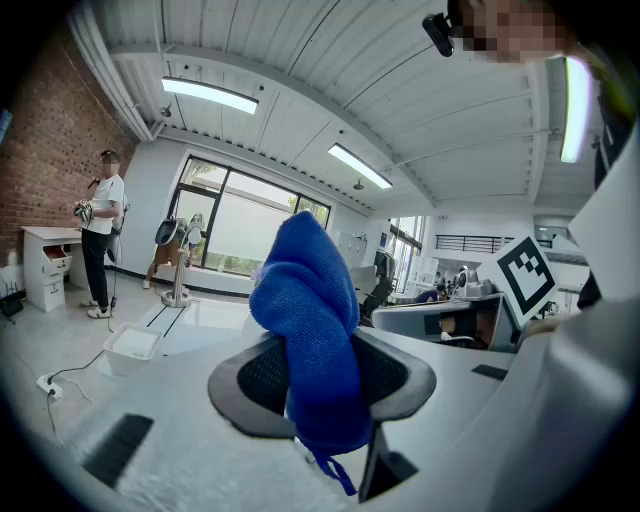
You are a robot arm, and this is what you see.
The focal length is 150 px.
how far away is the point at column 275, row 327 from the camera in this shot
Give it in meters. approx. 0.09 meters
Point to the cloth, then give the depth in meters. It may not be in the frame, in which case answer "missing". column 308, row 331, 0.09 meters
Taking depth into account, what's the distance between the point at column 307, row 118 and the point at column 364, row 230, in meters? approx. 3.26 meters
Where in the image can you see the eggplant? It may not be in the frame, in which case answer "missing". missing
